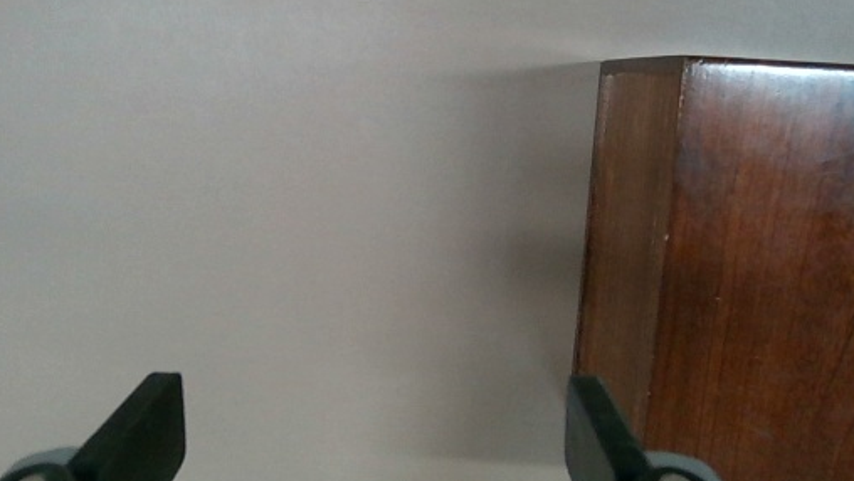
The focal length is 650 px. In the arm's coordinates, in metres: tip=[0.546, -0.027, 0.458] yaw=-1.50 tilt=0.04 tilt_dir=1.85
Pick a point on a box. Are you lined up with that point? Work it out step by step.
Box: at (762, 276)
Spot straight below the gripper: (425, 181)
Gap right in the picture ≈ 0.219 m
Gap up in the picture ≈ -0.039 m
Picture right, in the arm's axes = (cos(yaw), sin(yaw)) = (cos(-1.50), sin(-1.50)) = (0.071, -0.997)
Picture up, in the arm's axes = (-sin(yaw), cos(yaw)) = (0.997, 0.071)
Move = gap right · picture right + gap up · picture up = 0.219 · (0.071, -0.997) + (-0.039) · (0.997, 0.071) = (-0.023, -0.221) m
New position = tip + move = (0.546, -0.027) + (-0.023, -0.221) = (0.523, -0.248) m
Distance to move = √((-0.023)² + (-0.221)²) = 0.222 m
Lined up (within 0.02 m)? 0.222 ≥ 0.02, so no
